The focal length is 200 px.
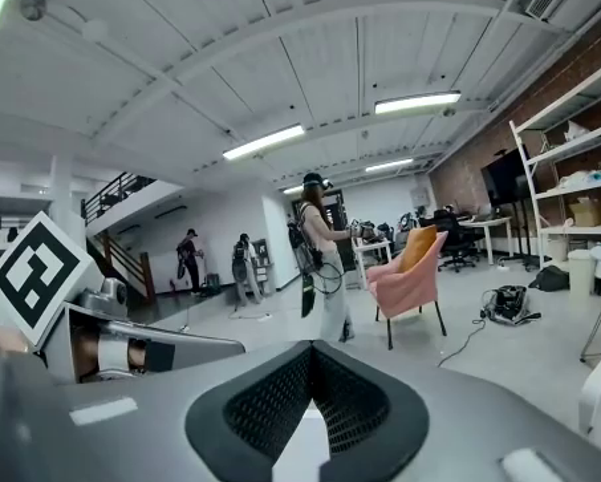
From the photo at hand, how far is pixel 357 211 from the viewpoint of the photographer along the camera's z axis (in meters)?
5.500

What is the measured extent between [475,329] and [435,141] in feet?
15.717

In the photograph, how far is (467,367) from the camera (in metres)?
0.912

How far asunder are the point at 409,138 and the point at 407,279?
4.042 m

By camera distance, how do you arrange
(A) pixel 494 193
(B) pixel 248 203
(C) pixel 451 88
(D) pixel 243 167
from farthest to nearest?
(B) pixel 248 203
(D) pixel 243 167
(A) pixel 494 193
(C) pixel 451 88

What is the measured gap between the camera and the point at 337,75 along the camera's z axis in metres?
1.987

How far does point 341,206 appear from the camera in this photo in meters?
5.561

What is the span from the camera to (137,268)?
446.4 centimetres

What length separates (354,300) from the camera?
9.414 ft

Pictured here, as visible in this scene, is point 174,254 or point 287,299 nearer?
point 287,299

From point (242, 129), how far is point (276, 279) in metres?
3.217

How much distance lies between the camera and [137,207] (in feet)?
13.852

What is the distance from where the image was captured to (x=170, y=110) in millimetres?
1984

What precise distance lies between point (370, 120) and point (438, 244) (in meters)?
2.502

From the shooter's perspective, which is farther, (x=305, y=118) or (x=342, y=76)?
(x=305, y=118)

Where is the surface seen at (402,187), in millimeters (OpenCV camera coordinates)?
(2910, -1528, 5242)

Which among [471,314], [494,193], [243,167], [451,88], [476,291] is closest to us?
[471,314]

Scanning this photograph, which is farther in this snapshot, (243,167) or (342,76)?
(243,167)

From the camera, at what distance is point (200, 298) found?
4.037m

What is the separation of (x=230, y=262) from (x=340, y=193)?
138.61 inches

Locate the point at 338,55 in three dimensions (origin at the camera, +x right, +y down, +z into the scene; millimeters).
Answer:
(387, -1994, 1675)

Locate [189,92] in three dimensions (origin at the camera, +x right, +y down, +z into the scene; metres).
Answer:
(-1.266, -1.658, 1.803)

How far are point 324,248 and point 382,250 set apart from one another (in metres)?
3.028
